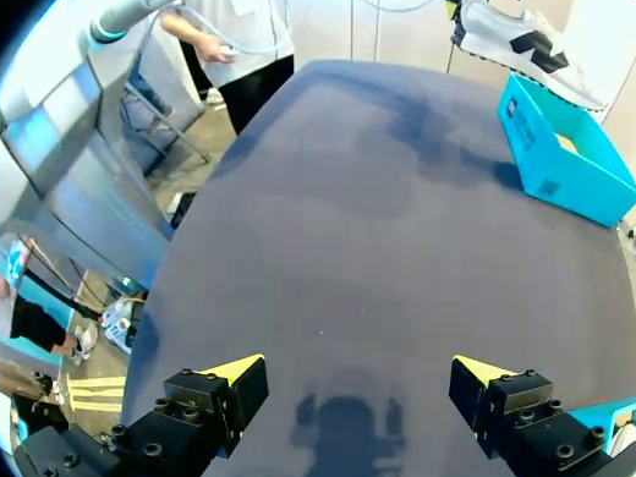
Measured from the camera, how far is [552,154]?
29.1cm

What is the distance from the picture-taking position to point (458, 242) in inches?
13.79

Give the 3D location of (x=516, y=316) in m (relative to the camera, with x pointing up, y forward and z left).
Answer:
(-0.106, 0.274, -0.280)

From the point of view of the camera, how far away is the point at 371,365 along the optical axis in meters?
0.279

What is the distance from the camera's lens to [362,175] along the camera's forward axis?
0.444 meters

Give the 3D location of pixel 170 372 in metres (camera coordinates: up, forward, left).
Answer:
(-0.187, 0.302, 0.230)

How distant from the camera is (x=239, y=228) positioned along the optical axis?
1.370ft

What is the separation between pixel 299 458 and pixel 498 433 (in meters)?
0.284

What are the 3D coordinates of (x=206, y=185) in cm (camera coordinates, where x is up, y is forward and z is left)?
(11.3, 49.1, 23.3)

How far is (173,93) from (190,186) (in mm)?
1249

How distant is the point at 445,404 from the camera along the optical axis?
236 mm

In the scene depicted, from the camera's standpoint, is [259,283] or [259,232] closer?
[259,283]

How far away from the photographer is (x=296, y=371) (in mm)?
288

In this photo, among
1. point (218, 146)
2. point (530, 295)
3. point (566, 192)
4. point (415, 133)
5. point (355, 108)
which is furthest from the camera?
point (218, 146)

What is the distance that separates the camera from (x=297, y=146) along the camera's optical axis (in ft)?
1.681

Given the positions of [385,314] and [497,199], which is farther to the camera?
[497,199]

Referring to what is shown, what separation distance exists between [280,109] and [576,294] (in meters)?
0.771

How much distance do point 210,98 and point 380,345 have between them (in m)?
2.975

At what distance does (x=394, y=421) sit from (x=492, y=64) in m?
2.157

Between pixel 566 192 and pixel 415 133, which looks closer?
pixel 566 192

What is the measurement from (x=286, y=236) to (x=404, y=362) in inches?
9.70

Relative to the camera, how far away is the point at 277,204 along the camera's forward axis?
0.432 meters

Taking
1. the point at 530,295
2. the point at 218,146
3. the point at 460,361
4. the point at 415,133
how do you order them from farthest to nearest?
1. the point at 218,146
2. the point at 415,133
3. the point at 530,295
4. the point at 460,361
